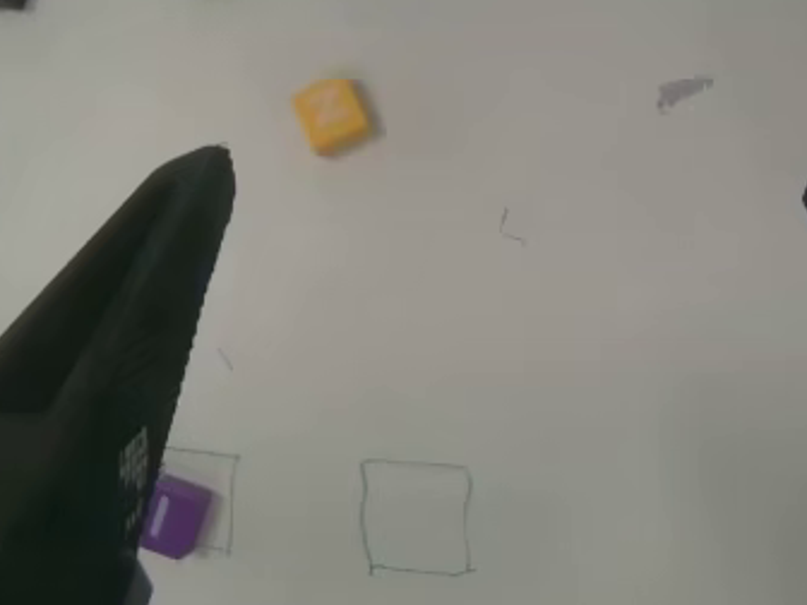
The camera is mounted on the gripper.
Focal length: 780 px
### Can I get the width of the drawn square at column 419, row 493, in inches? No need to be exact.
The drawn square at column 419, row 493: about 2 in.

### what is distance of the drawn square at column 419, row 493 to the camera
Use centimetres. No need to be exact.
Close to 35 cm.

